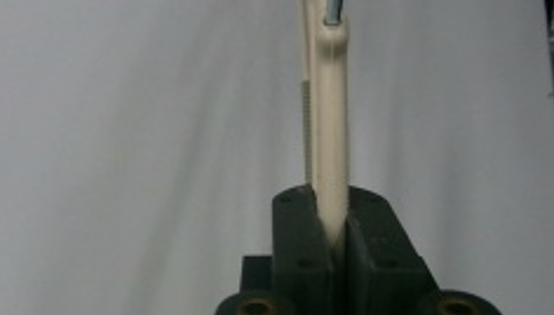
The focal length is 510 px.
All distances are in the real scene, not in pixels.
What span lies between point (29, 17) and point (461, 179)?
0.298m

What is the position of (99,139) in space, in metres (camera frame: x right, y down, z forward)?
(-0.099, -0.010, 0.288)

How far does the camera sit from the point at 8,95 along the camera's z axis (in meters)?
0.315

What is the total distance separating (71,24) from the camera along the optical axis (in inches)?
13.61

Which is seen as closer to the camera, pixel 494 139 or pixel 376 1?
pixel 494 139

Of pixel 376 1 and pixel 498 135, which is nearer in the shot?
pixel 498 135

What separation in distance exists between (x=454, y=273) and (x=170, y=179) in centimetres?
14.8

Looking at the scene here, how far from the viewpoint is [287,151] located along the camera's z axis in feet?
0.892

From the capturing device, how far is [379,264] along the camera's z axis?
0.078 m

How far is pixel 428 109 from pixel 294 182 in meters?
0.085

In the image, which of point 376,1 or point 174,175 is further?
point 376,1

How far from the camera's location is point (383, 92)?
0.947 ft

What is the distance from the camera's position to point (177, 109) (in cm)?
29.5

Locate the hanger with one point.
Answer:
[327,123]

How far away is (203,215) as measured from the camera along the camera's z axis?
254 mm

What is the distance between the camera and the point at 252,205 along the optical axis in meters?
0.254

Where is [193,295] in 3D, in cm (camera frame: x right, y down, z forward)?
(-3.8, 6.3, 23.1)
